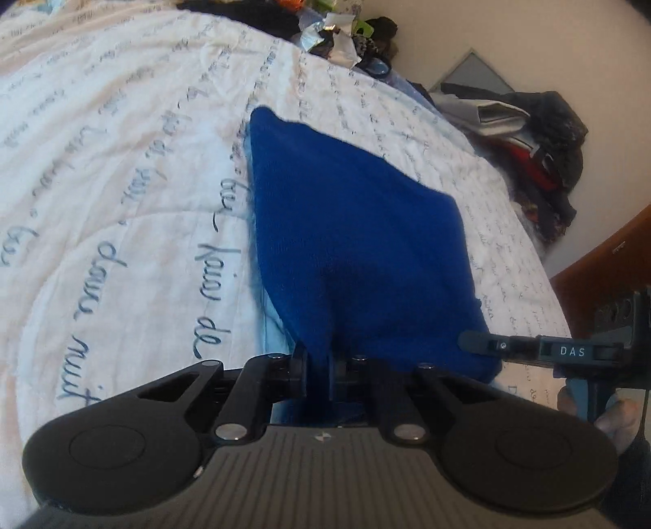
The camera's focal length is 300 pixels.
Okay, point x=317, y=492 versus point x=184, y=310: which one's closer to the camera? I'd say point x=317, y=492.
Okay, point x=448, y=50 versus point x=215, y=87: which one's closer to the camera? I'd say point x=215, y=87.
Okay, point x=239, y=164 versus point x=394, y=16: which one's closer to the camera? I'd say point x=239, y=164.
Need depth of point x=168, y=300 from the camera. Its depth is about 0.152 m.
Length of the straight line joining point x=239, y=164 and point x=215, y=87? Estimated: 0.140 m.
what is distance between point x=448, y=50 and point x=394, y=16 Around 0.694 m.
